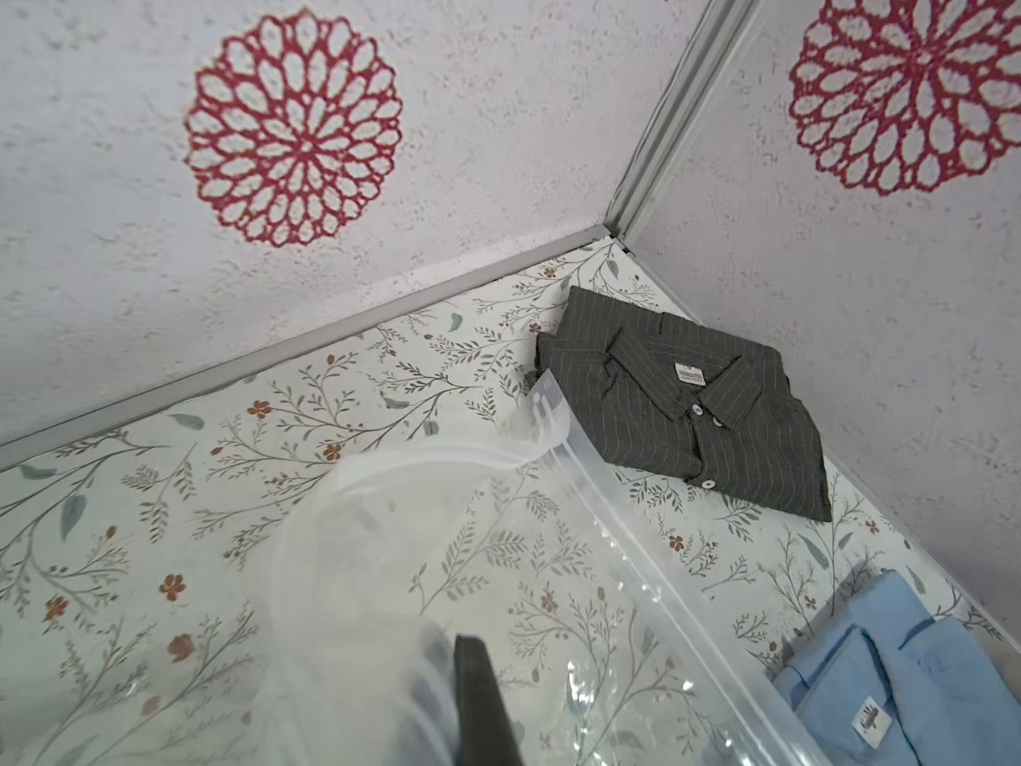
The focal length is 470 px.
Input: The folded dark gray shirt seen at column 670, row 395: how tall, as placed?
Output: It's 1.1 inches tall.
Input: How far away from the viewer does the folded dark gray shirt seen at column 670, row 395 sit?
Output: Maybe 19.2 inches.
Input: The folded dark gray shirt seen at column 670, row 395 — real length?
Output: Somewhere around 12.1 inches.
